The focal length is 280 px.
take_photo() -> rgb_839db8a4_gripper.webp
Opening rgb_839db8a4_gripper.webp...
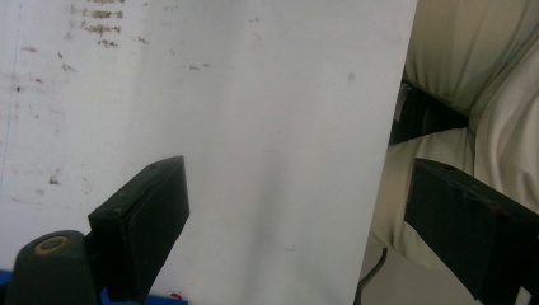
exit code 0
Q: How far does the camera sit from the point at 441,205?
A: 7.7 centimeters
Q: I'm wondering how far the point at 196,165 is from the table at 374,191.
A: 14.4 centimeters
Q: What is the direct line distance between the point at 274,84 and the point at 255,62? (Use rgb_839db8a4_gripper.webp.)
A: 2.2 centimeters
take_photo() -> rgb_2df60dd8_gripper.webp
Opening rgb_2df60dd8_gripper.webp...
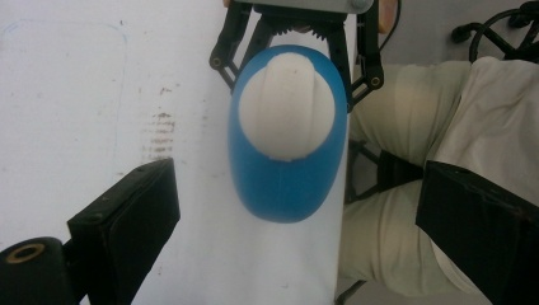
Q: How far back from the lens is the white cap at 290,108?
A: 9.8 centimeters
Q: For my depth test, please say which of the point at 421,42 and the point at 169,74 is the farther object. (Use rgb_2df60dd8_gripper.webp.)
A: the point at 421,42
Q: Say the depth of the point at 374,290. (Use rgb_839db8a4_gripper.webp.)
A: 64.1 centimeters
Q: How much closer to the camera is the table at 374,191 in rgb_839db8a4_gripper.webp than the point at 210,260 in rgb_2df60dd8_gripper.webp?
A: 12.7 centimeters
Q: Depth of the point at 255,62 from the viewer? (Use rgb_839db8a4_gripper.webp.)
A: 21.4 centimeters
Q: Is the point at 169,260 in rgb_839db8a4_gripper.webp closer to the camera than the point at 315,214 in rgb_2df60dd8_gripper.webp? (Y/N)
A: Y
